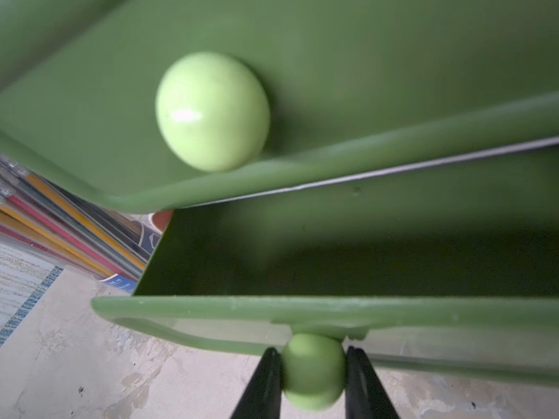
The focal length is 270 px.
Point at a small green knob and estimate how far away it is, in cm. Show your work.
Position in the image: (213, 115)
Opposite edges: (158, 123), (266, 100)
Size in pixels = √((266 − 158)² + (123 − 100)²) = 110 px
True size ≈ 2.3 cm
Depth = focal length × true size / size in pixels = 270 × 2.3 / 110 = 5.6 cm
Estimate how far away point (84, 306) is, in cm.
38.1
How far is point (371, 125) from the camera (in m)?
0.066
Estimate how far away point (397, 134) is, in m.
0.067
